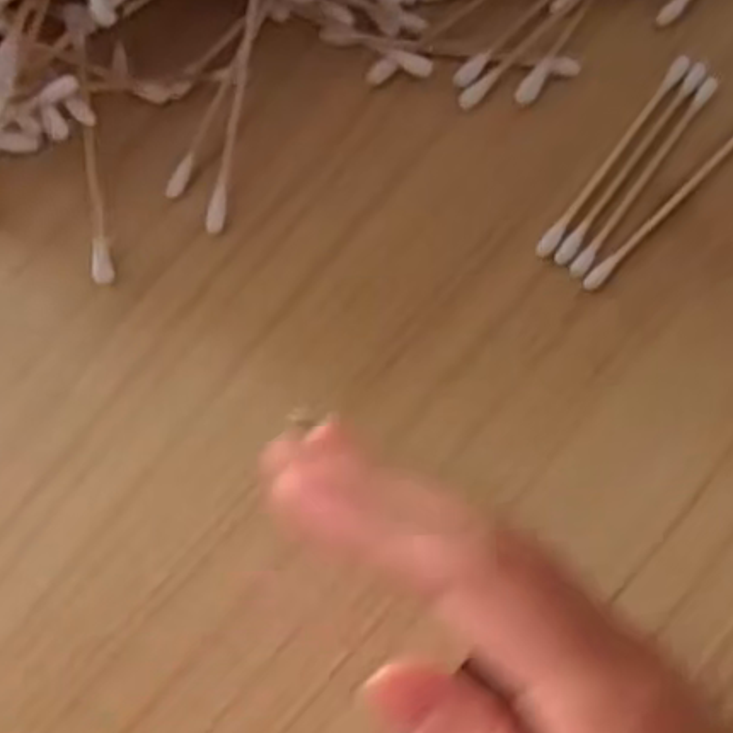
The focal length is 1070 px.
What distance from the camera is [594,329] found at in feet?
0.98

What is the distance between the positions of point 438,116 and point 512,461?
9.7 cm

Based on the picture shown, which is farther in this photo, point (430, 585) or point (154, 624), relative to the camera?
point (154, 624)

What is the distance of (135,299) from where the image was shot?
29.9 cm

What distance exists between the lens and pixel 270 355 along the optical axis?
0.30 metres

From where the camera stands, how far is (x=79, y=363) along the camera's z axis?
29.6cm

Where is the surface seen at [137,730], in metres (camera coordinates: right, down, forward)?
(-0.059, 0.094, 0.276)

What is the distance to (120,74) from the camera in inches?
12.07

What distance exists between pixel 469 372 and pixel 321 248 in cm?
5.2

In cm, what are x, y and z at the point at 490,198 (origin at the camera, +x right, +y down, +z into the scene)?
(3.5, -4.5, 30.3)

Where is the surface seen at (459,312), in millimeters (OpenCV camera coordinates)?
(26, -14, 299)

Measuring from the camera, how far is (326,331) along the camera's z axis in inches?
11.76

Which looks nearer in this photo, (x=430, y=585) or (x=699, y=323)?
(x=430, y=585)

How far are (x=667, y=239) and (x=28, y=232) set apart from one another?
0.17 metres

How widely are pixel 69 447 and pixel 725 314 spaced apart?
0.595 ft

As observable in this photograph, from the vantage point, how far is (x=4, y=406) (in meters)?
0.29

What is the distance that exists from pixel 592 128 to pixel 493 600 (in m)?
0.15

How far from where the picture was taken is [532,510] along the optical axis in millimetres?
287

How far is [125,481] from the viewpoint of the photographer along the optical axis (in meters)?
0.29

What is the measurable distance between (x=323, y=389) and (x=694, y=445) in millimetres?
103
